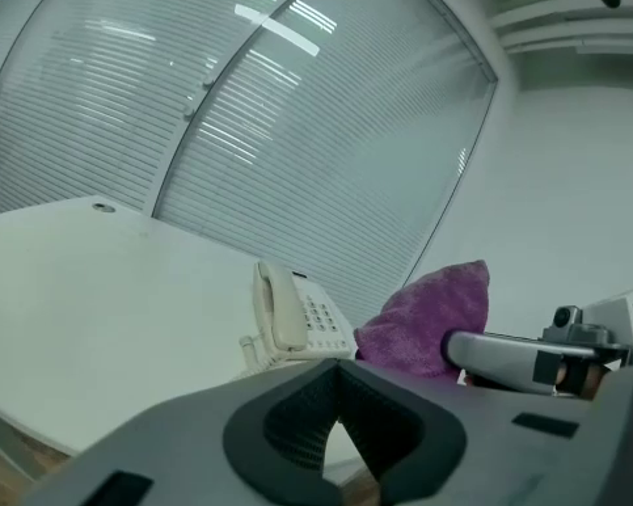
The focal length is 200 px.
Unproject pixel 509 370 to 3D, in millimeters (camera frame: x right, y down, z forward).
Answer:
(107, 67, 70)

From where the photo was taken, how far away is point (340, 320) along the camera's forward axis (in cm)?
51.6

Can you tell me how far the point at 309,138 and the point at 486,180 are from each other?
34.39 inches

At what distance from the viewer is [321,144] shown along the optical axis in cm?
64.0

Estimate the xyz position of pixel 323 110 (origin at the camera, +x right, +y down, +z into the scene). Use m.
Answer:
(0.012, -0.489, 0.601)

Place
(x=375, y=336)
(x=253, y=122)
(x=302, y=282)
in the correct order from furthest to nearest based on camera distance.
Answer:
(x=253, y=122), (x=302, y=282), (x=375, y=336)

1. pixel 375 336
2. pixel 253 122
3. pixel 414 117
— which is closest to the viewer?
pixel 375 336

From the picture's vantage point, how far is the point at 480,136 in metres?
0.798

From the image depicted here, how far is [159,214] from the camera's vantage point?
0.556 meters

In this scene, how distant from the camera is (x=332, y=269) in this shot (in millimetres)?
800

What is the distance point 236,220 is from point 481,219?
1037mm

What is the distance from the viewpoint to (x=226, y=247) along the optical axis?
650 millimetres

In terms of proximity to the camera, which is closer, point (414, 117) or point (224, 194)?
point (224, 194)

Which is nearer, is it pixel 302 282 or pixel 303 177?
pixel 302 282

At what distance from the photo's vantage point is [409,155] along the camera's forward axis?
74.1 centimetres

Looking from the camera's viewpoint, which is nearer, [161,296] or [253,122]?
[161,296]

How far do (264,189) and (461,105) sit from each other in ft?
3.511

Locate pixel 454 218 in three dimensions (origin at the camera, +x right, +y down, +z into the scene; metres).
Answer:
(0.680, -0.182, 0.841)

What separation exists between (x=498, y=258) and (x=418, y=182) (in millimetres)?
501

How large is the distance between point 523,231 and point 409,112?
727mm

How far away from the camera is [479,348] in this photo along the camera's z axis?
0.091 meters

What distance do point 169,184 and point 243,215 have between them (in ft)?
0.845

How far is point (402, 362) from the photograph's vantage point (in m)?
0.113
